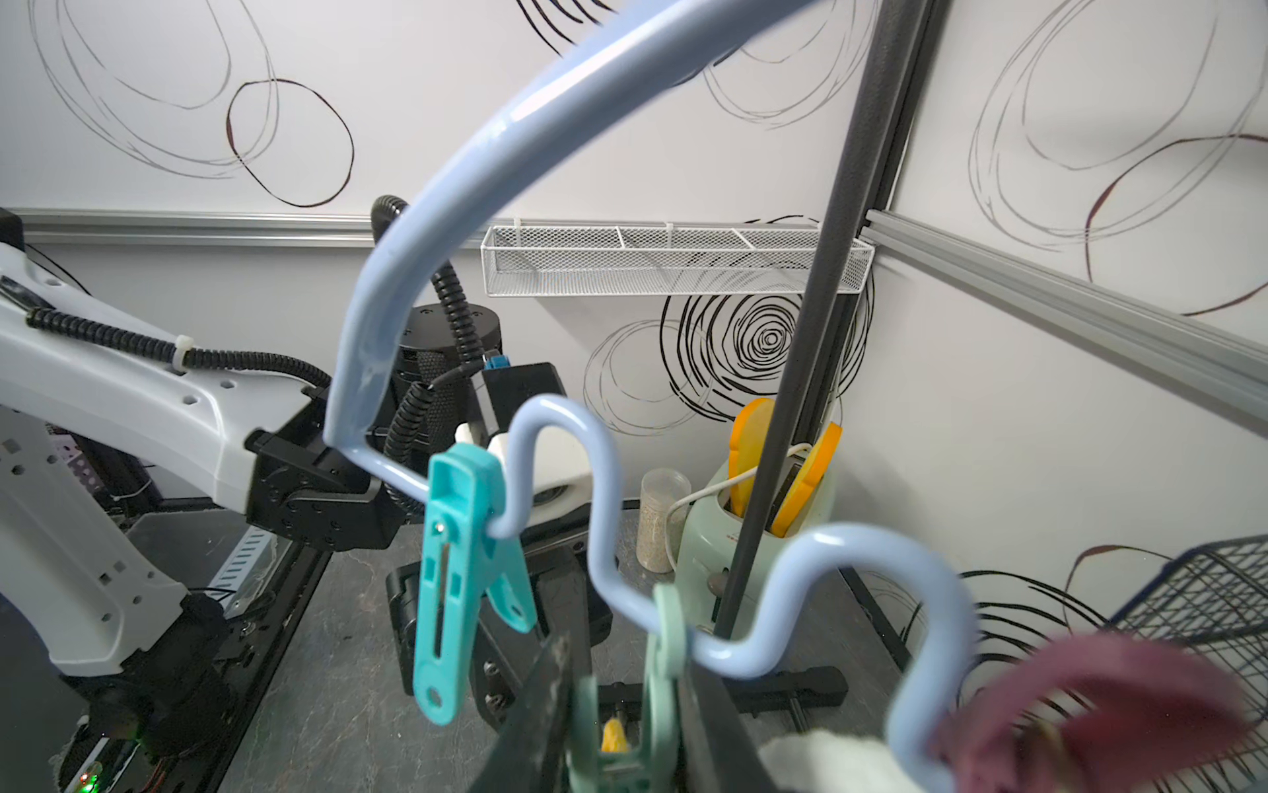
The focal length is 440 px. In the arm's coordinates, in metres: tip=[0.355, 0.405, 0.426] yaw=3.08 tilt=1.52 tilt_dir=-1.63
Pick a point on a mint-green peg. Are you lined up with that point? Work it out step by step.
Mint-green peg: at (663, 637)
Spot straight below the gripper: (623, 647)
Gap right in the image ≈ 0.006 m
Gap up in the image ≈ -0.007 m, ignoring height (the point only appears above the landing spot because of the viewpoint)
Image right, in the arm's axes = (cos(yaw), sin(yaw)) = (cos(3.08), sin(3.08)) = (-0.998, 0.062)
Image up, in the arm's axes = (-sin(yaw), cos(yaw)) = (-0.062, -0.998)
Move = gap right · image right + gap up · image up = 0.006 · (-0.998, 0.062) + (-0.007) · (-0.062, -0.998) = (-0.006, 0.007) m
Goal = tip + move = (0.355, 0.405) + (-0.006, 0.007) = (0.349, 0.412) m
Distance to move = √((-0.006)² + 0.007²) = 0.009 m
Lined up (within 0.02 m)? 0.009 < 0.02, so yes
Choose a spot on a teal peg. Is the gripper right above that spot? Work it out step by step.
Teal peg: at (453, 569)
Spot straight below the gripper: (623, 647)
Gap right in the image ≈ -0.035 m
Gap up in the image ≈ 0.003 m
Image right, in the arm's axes = (cos(yaw), sin(yaw)) = (cos(3.08), sin(3.08)) = (-0.998, 0.062)
Image up, in the arm's axes = (-sin(yaw), cos(yaw)) = (-0.062, -0.998)
Move = gap right · image right + gap up · image up = -0.035 · (-0.998, 0.062) + 0.003 · (-0.062, -0.998) = (0.035, -0.005) m
Goal = tip + move = (0.355, 0.405) + (0.035, -0.005) = (0.390, 0.400) m
Distance to move = √(0.035² + (-0.005)²) = 0.035 m
Lined up (within 0.02 m)? 0.035 ≥ 0.02, so no
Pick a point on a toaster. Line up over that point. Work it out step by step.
Toaster: at (711, 540)
Spot straight below the gripper: (623, 647)
Gap right in the image ≈ 0.101 m
Gap up in the image ≈ 0.268 m
Image right, in the arm's axes = (cos(yaw), sin(yaw)) = (cos(3.08), sin(3.08)) = (-0.998, 0.062)
Image up, in the arm's axes = (-sin(yaw), cos(yaw)) = (-0.062, -0.998)
Move = gap right · image right + gap up · image up = 0.101 · (-0.998, 0.062) + 0.268 · (-0.062, -0.998) = (-0.117, -0.261) m
Goal = tip + move = (0.355, 0.405) + (-0.117, -0.261) = (0.238, 0.144) m
Distance to move = √((-0.117)² + (-0.261)²) = 0.286 m
Lined up already (within 0.02 m)? 0.286 ≥ 0.02, so no
